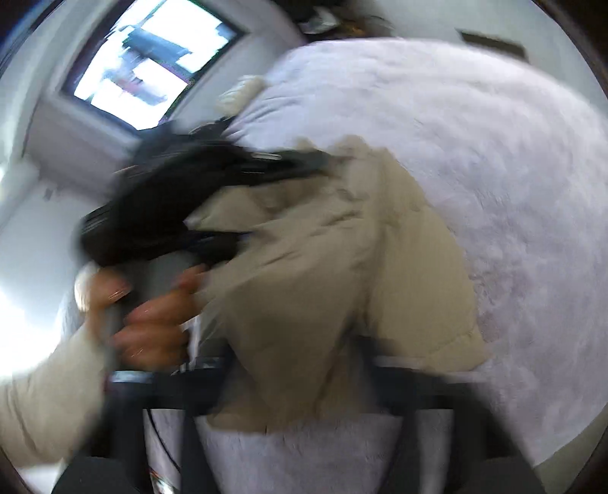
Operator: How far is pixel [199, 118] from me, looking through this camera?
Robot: 1.514 m.
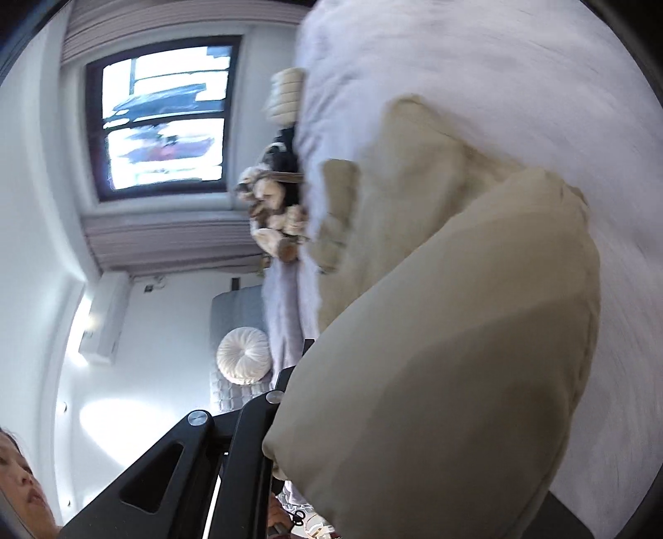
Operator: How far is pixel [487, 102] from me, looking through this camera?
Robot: 0.159 m.
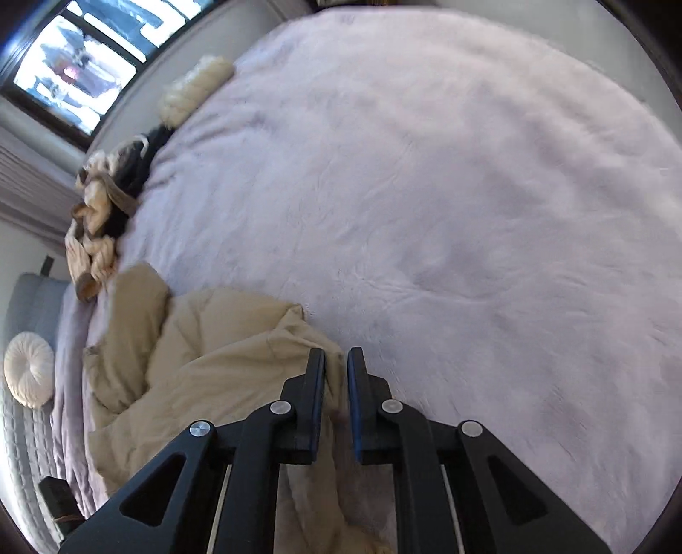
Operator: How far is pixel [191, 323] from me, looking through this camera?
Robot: 0.171 m.
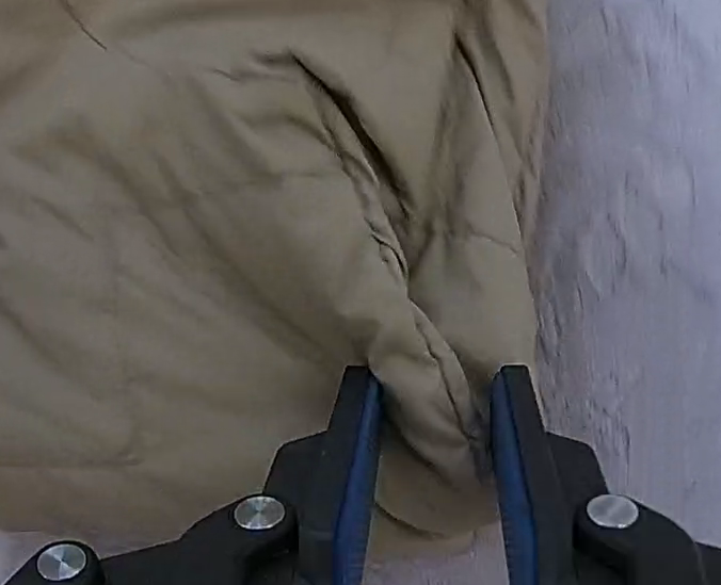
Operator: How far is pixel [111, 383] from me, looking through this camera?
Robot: 0.126 m.
